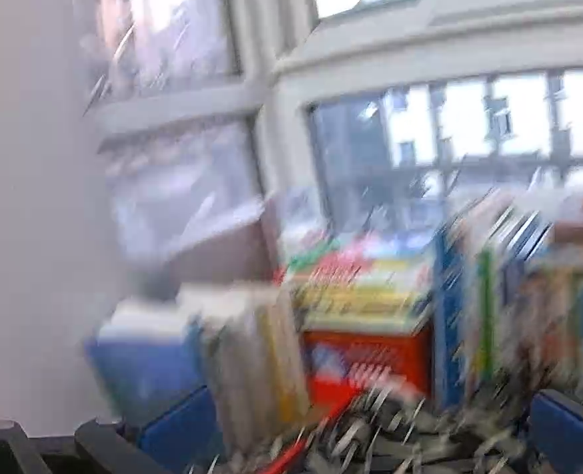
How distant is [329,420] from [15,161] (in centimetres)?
59.0

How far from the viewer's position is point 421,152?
985mm

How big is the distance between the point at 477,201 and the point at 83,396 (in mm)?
703

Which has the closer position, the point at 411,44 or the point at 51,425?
the point at 51,425

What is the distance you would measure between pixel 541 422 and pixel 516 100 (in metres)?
0.86

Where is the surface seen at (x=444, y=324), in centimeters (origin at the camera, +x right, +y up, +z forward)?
(22.0, -12.5, 68.7)

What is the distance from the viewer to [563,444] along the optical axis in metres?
0.09

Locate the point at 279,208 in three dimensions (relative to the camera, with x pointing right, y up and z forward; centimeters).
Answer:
(-2.4, 5.7, 100.7)

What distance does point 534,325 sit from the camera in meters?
0.64

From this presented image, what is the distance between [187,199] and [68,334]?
348mm

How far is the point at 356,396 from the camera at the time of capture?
74.8cm

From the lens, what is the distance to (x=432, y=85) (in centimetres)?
85.2

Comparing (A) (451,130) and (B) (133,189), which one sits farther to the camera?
(A) (451,130)

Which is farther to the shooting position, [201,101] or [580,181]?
[201,101]

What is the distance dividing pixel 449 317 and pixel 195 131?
1.910 ft

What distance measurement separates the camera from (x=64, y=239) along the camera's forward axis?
69.5cm

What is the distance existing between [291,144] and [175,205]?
30.4 centimetres

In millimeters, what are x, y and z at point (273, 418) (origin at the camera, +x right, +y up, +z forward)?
(-36, -290, 767)

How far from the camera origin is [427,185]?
99.6 centimetres

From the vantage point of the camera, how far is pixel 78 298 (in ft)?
2.31

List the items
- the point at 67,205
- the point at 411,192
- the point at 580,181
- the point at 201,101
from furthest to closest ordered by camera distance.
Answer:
the point at 411,192 → the point at 201,101 → the point at 580,181 → the point at 67,205

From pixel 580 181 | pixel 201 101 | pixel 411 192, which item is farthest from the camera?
pixel 411 192

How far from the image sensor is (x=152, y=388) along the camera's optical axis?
633 mm
